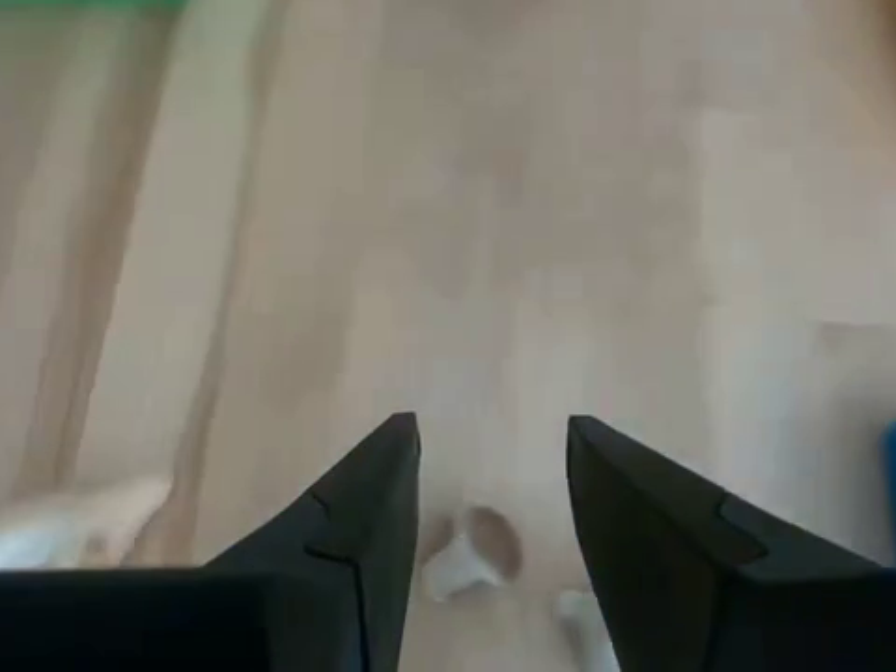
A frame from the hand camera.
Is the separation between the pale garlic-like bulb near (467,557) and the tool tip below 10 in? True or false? True
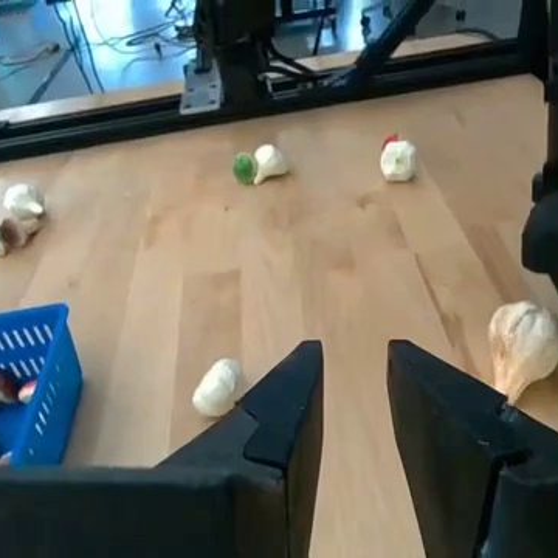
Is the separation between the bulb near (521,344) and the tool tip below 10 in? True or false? True
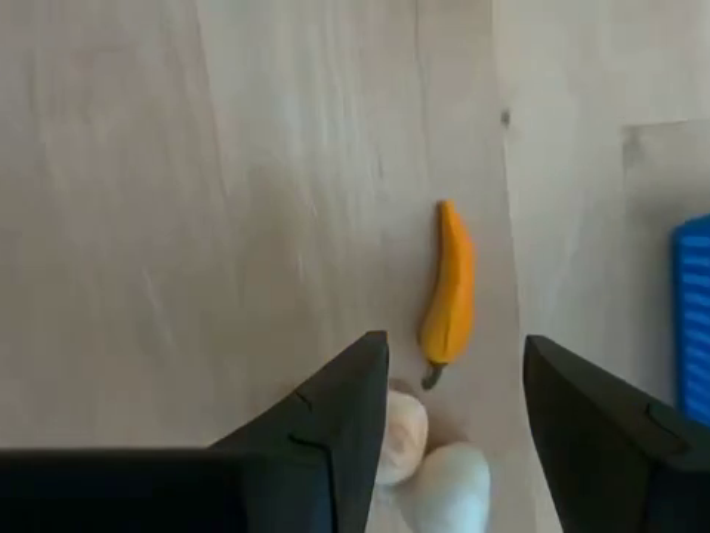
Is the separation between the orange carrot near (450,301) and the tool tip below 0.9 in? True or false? False
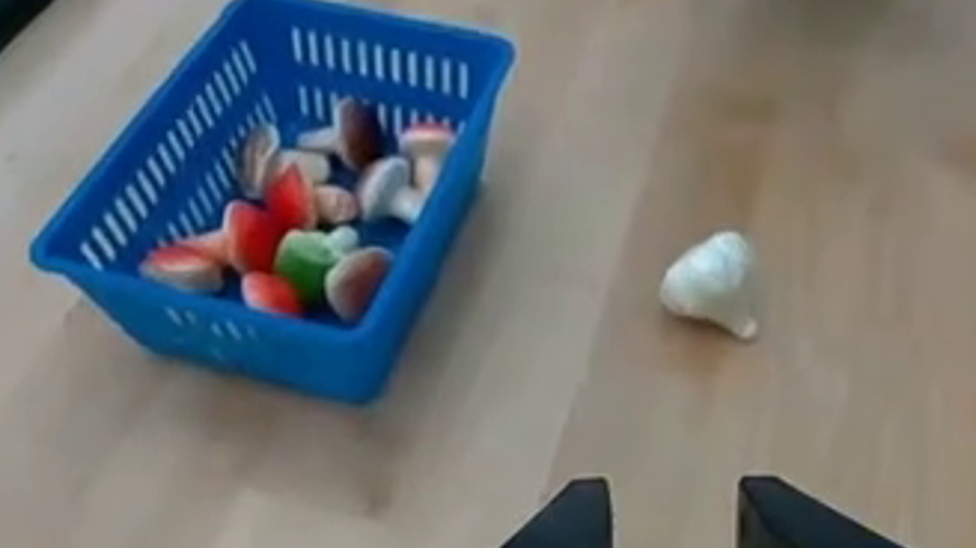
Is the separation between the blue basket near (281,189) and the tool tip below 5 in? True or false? False
